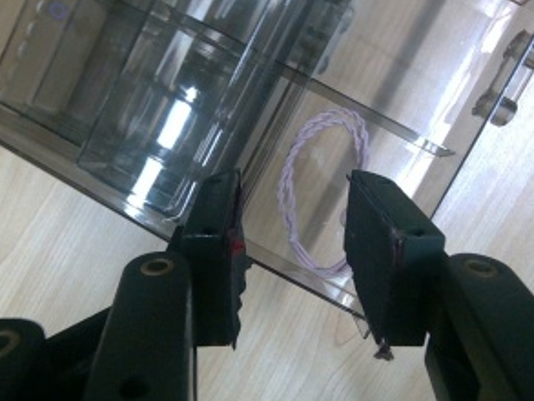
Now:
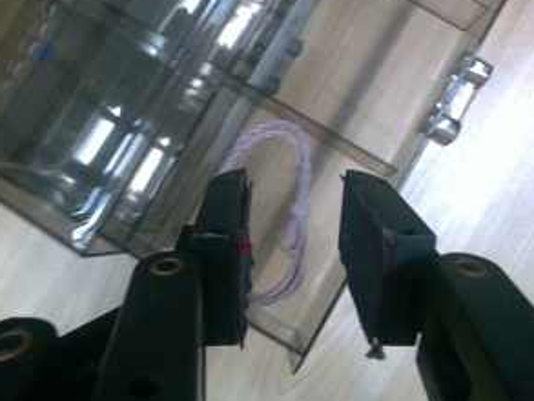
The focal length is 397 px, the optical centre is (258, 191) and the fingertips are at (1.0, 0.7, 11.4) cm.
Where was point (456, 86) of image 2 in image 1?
[514, 70]
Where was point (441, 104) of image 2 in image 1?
[498, 89]
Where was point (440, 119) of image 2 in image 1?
[498, 104]
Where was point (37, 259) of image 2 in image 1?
[110, 236]
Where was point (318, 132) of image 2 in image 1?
[375, 118]
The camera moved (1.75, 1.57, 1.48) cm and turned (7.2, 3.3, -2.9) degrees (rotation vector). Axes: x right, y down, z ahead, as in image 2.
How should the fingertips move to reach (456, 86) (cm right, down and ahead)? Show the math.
In image 1: (514, 70)
Lens distortion: small
Corrected for the turn = (514, 70) rotated by (-7.2, -3.3, 2.9) degrees = (481, 138)
Parallax in y = 138 - 86 = 52 px
Pixels from centre = 138 - 191 = -53 px
Depth = (focal length * move down - pixels from centre * move ahead) / parallax = (397 * 1.57 - (-53) * 1.48) / 52 = (623.29 - (-78.44)) / 52 = 701.73 / 52 = 13.5 cm
Right of the camera = (x - centre x) * depth / focal length = (456 - 258) * 13.5 / 397 = 6.7 cm
Down from the camera = (y - centre y) * depth / focal length = (86 - 191) * 13.5 / 397 = -3.6 cm
Offset = (right, down, depth) - fingertips = (6.7, -3.6, 13.5) - (1.0, 0.7, 11.4) = (5.7, -4.3, 2.1) cm
Between the fingers? no
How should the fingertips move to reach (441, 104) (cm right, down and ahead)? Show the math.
In image 1: (498, 89)
Lens distortion: small
Corrected for the turn = (498, 89) rotated by (-7.2, -3.3, 2.9) degrees = (466, 154)
Parallax in y = 154 - 104 = 50 px
Pixels from centre = 154 - 191 = -37 px
Depth = (focal length * move down - pixels from centre * move ahead) / parallax = (397 * 1.57 - (-37) * 1.48) / 50 = (623.29 - (-54.76)) / 50 = 678.05 / 50 = 13.6 cm
Right of the camera = (x - centre x) * depth / focal length = (441 - 258) * 13.6 / 397 = 6.3 cm
Down from the camera = (y - centre y) * depth / focal length = (104 - 191) * 13.6 / 397 = -3.0 cm
Offset = (right, down, depth) - fingertips = (6.3, -3.0, 13.6) - (1.0, 0.7, 11.4) = (5.3, -3.7, 2.2) cm
Between the fingers? no
